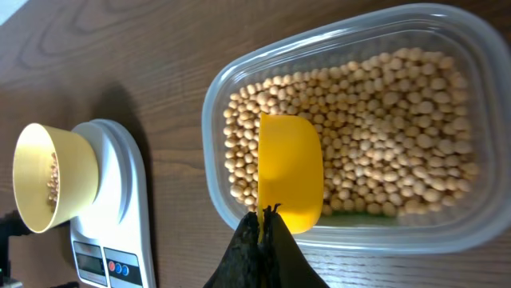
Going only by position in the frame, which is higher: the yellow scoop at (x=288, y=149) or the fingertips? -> the yellow scoop at (x=288, y=149)
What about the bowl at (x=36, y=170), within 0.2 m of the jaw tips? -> no
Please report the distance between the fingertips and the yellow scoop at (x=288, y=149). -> around 0.042 m
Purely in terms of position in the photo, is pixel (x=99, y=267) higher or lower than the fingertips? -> lower
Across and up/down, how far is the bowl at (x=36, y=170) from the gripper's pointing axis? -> left: 0.270 m, down: 0.092 m
